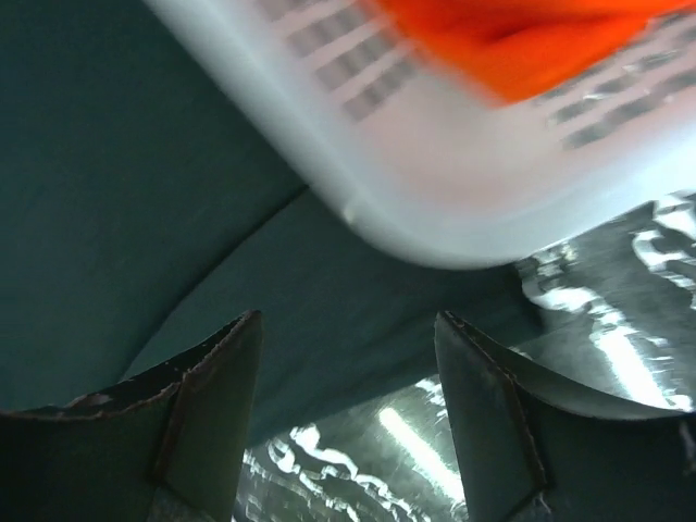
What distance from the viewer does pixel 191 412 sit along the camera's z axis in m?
0.086

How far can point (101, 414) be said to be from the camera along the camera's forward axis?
0.063 metres

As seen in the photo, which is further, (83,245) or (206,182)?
(83,245)

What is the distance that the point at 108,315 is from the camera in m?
0.309

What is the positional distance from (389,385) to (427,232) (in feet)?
0.657

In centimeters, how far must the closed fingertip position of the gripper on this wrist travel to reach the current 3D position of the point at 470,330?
4.4

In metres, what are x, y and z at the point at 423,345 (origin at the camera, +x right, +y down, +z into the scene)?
(0.044, 0.049, 0.262)

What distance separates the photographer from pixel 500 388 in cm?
8.5

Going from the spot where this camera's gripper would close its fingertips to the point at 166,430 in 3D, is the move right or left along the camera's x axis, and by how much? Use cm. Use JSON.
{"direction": "left", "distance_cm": 3.1}

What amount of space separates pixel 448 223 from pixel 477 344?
3.2 centimetres

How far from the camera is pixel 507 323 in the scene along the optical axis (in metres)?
0.241

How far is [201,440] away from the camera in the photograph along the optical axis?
9.1 cm

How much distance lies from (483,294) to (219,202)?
156mm

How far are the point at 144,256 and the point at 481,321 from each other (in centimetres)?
21.3

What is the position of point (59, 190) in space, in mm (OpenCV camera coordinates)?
(-181, -46, 260)

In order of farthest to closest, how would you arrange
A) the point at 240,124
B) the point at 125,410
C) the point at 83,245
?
the point at 83,245 > the point at 240,124 > the point at 125,410

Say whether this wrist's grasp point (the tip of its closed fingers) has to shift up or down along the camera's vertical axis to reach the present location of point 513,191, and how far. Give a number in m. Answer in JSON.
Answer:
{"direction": "up", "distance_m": 0.038}

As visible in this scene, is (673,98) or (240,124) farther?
(240,124)

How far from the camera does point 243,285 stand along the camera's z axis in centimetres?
26.7

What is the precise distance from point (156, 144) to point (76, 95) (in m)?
0.048

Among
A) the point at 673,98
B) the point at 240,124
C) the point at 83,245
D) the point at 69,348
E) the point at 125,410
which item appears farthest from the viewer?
the point at 69,348

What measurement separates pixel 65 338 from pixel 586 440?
381 millimetres

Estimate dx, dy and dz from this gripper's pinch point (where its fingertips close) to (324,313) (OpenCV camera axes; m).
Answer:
(-0.015, 0.010, 0.116)

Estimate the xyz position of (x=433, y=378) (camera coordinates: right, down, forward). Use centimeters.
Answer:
(5.2, 7.3, 27.5)

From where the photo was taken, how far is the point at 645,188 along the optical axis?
9.4 cm

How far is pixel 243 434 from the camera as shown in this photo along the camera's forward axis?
0.410 ft

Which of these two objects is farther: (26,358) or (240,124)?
(26,358)
